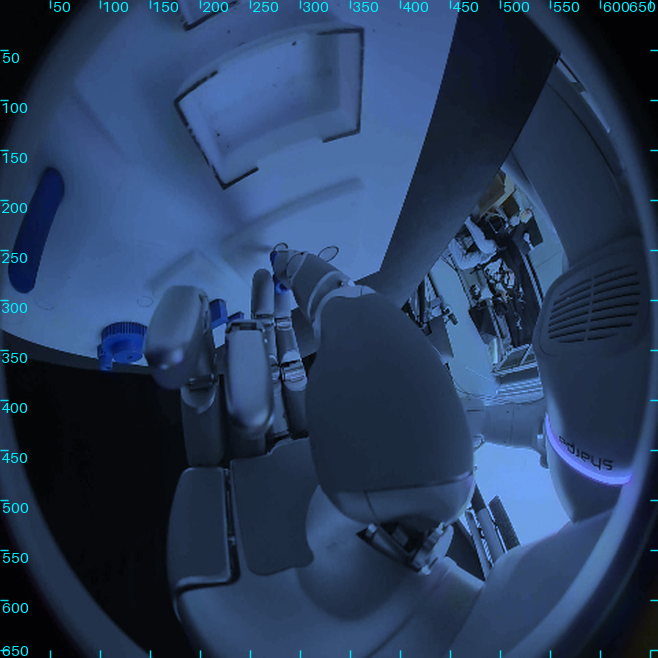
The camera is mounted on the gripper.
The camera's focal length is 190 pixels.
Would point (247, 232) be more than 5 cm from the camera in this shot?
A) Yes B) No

A

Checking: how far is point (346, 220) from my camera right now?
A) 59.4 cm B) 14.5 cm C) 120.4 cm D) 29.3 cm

B

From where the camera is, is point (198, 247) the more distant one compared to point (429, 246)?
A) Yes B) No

B

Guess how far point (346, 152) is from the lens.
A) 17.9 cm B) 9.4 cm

B

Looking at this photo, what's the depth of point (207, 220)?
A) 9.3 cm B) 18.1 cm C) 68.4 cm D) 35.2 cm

A

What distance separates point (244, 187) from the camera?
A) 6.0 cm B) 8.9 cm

B

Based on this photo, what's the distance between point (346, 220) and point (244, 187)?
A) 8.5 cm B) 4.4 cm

A

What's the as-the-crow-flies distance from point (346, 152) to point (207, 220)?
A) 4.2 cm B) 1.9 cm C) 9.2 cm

C

